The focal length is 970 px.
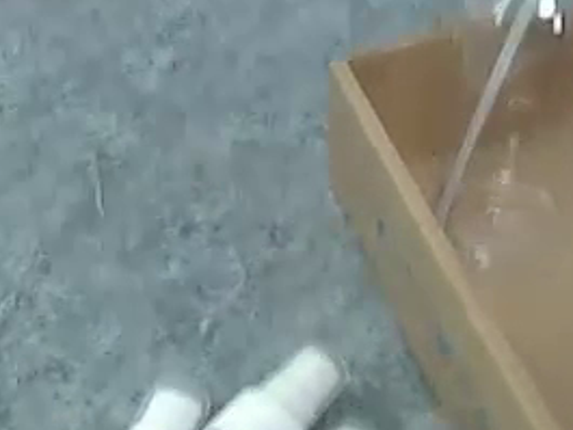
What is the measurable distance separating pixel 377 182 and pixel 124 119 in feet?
0.405

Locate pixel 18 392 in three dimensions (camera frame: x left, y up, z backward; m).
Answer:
(0.079, -0.052, -0.278)

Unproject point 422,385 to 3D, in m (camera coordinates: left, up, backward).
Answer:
(-0.038, -0.048, -0.273)

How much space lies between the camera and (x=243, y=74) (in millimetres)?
390

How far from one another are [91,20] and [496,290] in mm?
209

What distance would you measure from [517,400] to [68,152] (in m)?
0.199

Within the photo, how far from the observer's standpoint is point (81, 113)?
37.4cm

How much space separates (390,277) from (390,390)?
0.036 metres

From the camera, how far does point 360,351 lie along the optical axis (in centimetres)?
28.3

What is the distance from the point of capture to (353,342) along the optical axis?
0.287 meters

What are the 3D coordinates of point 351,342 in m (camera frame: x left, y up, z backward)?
(-0.019, -0.037, -0.287)

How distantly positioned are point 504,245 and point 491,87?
2.41 inches

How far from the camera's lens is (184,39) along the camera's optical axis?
406 millimetres

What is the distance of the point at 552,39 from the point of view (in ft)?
0.858

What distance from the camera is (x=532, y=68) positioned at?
27.0 centimetres

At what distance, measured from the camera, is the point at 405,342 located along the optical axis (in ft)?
0.940

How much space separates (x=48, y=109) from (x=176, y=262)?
9.9 cm

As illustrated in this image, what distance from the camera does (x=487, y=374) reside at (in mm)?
235
